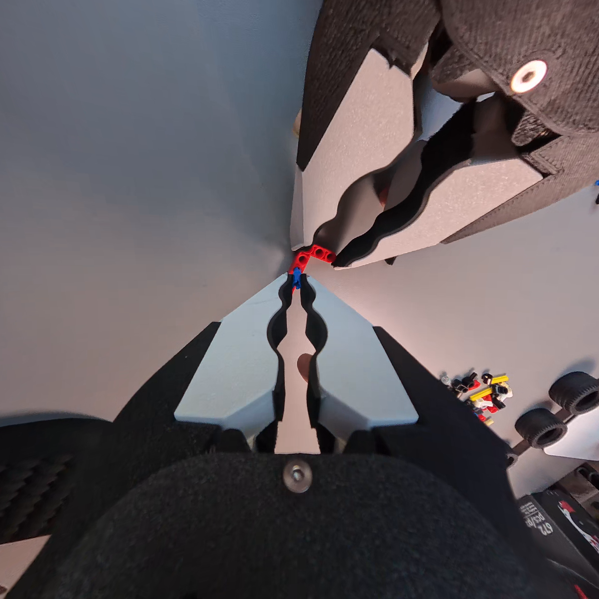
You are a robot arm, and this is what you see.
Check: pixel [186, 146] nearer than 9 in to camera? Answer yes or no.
yes
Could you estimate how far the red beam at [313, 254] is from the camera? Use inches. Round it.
It's roughly 6 in from the lens.
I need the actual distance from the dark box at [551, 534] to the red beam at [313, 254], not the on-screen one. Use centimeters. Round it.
About 55 cm, straight-line.
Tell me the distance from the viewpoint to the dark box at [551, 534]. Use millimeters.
Its depth is about 365 mm.
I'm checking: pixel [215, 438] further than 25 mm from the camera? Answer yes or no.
yes
